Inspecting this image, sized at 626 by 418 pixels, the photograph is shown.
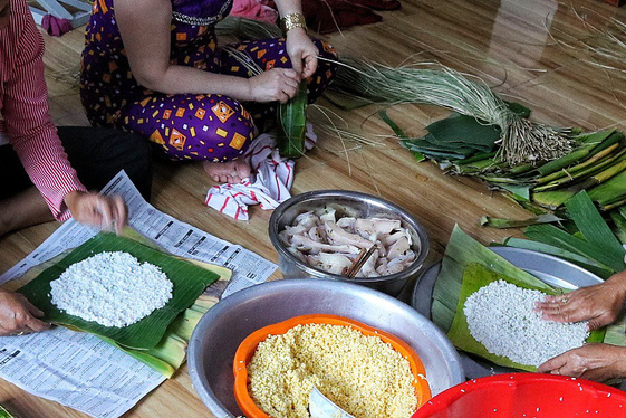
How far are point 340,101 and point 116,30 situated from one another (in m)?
0.87

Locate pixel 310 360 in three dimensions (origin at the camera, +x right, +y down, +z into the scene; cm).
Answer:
(0, 30, 179)

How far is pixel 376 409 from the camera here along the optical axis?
67.2 inches

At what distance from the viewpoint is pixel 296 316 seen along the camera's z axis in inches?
75.2

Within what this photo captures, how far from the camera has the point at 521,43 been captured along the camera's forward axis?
144 inches

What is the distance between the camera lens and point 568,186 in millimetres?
2663

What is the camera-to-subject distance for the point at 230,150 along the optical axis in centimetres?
244

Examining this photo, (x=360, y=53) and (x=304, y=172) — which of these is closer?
(x=304, y=172)

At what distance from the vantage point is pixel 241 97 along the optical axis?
253cm

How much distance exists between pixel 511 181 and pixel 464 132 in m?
0.23

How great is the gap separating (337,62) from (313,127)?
22cm

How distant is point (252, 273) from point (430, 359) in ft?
1.81

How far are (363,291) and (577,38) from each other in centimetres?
225

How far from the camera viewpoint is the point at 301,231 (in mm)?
2199

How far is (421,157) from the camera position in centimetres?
277

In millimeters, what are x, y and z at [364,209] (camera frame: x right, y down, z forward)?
(133, 2, 2327)

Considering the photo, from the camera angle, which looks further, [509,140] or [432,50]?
[432,50]

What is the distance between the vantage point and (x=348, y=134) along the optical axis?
2.86m

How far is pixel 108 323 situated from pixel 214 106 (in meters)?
0.73

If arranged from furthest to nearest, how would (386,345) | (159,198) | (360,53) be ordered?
(360,53) > (159,198) > (386,345)

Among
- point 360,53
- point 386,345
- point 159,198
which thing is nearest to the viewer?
point 386,345

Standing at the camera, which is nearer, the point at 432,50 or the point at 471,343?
the point at 471,343

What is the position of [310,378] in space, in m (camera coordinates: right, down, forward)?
(0.00, 0.33, 1.74)
